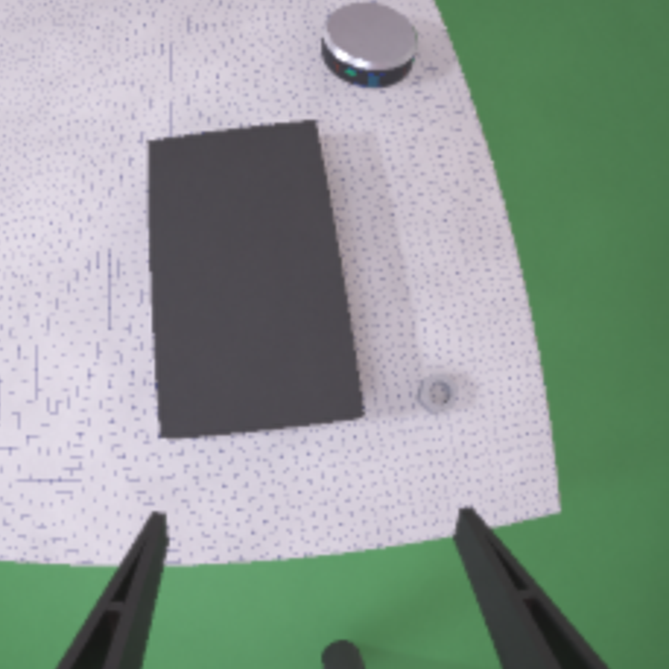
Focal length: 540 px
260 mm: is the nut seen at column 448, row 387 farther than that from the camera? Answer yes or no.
Yes.
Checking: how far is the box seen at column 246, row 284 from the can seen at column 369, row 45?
A string stretched from the box seen at column 246, row 284 to the can seen at column 369, row 45 would measure 236 mm.
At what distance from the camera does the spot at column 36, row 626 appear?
The image puts the spot at column 36, row 626 at a depth of 1053 mm.
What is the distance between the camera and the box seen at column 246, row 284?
The estimated depth of the box seen at column 246, row 284 from the camera is 351 mm.
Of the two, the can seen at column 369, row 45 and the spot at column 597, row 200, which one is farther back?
Ranking the can seen at column 369, row 45 and the spot at column 597, row 200 by depth, the farther comes out as the spot at column 597, row 200.
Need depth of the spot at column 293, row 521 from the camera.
Looking through the camera, the spot at column 293, row 521 is about 355 mm away.
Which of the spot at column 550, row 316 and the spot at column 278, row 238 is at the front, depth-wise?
From the camera's viewpoint, the closer of the spot at column 550, row 316 and the spot at column 278, row 238 is the spot at column 278, row 238.
